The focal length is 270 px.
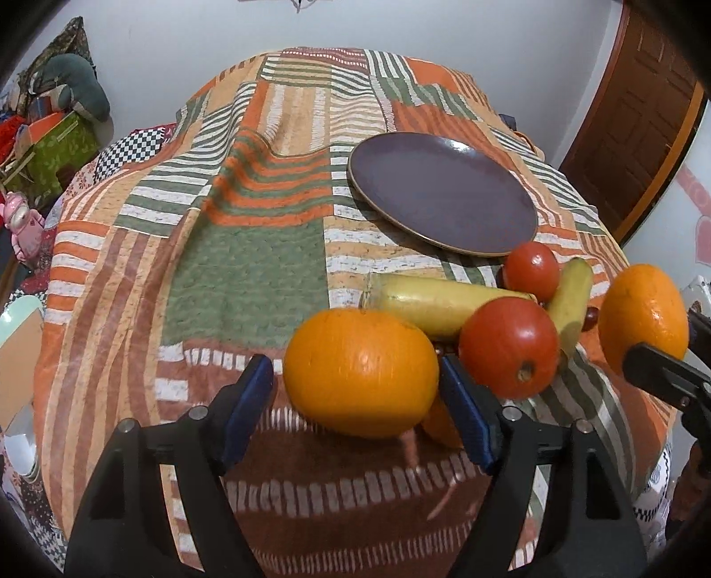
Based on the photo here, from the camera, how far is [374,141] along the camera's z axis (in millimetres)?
265

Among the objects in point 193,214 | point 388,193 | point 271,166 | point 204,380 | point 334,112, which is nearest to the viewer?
point 204,380

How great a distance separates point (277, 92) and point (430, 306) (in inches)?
15.17

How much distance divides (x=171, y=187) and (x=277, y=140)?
129 mm

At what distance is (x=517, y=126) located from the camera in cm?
139.4

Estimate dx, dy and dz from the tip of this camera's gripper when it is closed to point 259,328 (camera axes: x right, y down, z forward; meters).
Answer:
(-0.055, -0.011, 0.018)

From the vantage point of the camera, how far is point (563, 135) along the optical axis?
1.459 meters

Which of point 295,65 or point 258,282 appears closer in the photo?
point 258,282

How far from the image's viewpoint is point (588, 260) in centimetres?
22.5

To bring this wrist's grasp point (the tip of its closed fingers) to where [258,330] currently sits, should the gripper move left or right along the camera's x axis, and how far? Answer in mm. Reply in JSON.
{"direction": "left", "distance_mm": 55}

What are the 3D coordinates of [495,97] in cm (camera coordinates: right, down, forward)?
(83.5, -113.9, 119.4)

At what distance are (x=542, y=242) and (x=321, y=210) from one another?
0.715ft

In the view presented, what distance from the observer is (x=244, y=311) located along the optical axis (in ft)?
0.502

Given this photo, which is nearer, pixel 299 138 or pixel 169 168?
pixel 169 168

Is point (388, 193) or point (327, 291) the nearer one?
point (327, 291)

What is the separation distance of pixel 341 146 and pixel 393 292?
0.199 metres

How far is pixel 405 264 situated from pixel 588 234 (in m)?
0.292

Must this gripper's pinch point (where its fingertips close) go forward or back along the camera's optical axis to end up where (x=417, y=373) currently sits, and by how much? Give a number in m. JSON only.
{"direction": "back", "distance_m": 0.036}

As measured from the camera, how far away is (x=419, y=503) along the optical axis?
9.3 centimetres

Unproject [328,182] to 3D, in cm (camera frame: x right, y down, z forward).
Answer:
(-2.5, -9.2, 22.9)

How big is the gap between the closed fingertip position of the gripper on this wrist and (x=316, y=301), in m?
0.050

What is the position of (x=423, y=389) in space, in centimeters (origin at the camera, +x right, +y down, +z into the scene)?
(2.5, 3.8, 9.5)

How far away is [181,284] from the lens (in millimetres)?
155

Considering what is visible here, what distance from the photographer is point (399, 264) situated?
190 mm

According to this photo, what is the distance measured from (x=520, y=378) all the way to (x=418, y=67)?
67.8cm

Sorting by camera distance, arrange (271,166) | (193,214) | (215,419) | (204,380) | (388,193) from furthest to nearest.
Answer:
(271,166)
(388,193)
(193,214)
(204,380)
(215,419)

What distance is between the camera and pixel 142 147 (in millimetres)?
485
